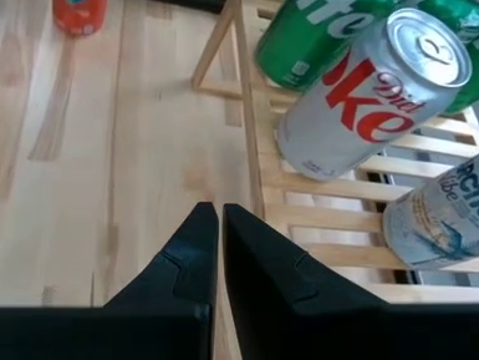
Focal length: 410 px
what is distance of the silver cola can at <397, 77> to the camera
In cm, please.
around 21.2 cm
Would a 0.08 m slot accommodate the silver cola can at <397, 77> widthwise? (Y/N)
Y
